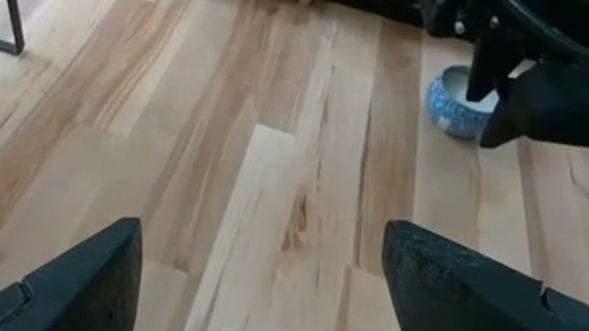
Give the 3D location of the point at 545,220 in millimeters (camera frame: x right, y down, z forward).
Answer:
(192, 43, 428)

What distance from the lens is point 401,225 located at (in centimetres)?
10.6

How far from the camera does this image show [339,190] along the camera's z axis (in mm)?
395

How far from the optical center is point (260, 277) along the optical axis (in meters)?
0.334

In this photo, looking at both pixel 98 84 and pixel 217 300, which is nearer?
pixel 217 300

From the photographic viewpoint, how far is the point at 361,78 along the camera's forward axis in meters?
0.484

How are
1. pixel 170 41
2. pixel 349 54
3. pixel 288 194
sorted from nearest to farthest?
pixel 288 194
pixel 170 41
pixel 349 54

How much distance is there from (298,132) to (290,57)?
9.2 centimetres

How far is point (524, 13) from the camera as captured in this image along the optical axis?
31.0 centimetres

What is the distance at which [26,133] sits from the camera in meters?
0.353

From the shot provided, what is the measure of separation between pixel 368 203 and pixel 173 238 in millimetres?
148

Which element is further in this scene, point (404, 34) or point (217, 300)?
point (404, 34)

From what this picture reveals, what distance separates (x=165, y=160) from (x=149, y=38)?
14.1 centimetres

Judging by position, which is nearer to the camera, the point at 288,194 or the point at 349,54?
the point at 288,194

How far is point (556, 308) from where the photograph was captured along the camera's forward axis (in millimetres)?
74

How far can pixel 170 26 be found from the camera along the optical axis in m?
0.465

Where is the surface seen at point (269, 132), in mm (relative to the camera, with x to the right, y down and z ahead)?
(-21, -27, 415)

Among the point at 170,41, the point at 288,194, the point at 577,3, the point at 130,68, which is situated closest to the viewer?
the point at 577,3

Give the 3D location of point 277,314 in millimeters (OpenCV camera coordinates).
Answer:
(-11, 93, 321)

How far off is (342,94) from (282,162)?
10.4cm

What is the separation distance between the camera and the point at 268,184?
382mm

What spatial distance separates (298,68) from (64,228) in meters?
0.253

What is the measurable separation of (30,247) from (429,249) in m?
0.284
